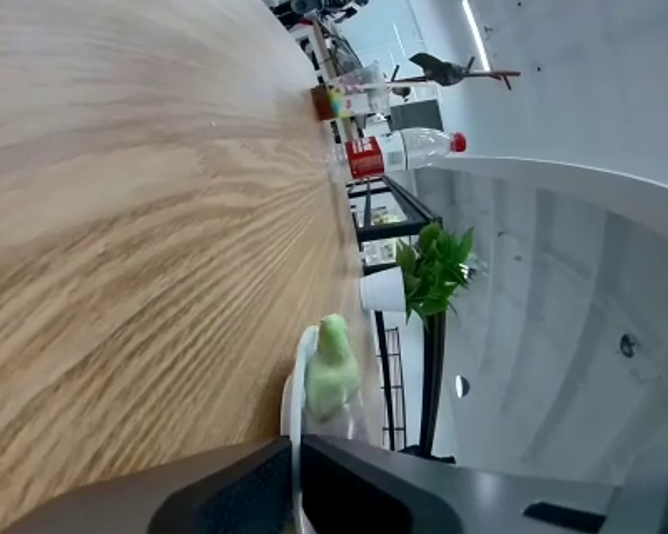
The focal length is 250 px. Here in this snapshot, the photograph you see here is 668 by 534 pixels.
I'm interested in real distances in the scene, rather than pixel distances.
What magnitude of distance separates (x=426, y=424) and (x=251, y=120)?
1.478 metres

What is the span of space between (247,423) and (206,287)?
61mm

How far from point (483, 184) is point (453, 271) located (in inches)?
221.95

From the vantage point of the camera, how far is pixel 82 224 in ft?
0.142

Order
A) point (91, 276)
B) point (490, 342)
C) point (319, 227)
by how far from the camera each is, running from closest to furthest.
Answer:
1. point (91, 276)
2. point (319, 227)
3. point (490, 342)

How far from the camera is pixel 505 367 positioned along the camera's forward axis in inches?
191.54

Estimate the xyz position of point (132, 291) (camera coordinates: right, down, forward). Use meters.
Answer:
(-0.052, 0.004, 0.054)

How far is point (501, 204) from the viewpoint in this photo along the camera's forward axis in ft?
14.997

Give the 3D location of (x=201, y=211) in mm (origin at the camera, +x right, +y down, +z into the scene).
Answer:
(-50, -23, 90)

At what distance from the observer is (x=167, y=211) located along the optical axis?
0.073m

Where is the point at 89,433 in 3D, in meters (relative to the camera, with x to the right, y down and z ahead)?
(-0.052, 0.033, 0.031)

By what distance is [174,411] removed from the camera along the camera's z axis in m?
0.056

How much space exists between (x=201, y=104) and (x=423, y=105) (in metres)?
5.482

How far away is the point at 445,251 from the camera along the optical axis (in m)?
0.518

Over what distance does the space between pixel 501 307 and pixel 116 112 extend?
6.218m

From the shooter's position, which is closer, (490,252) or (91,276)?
(91,276)

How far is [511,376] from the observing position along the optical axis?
4.597 m

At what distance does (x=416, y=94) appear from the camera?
436.5 centimetres

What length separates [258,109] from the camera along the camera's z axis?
16.6 cm

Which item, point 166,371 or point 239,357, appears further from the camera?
point 239,357

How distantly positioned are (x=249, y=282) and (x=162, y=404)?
0.071 m

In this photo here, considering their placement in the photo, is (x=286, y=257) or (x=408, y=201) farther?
(x=408, y=201)

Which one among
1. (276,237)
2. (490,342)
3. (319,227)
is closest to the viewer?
(276,237)
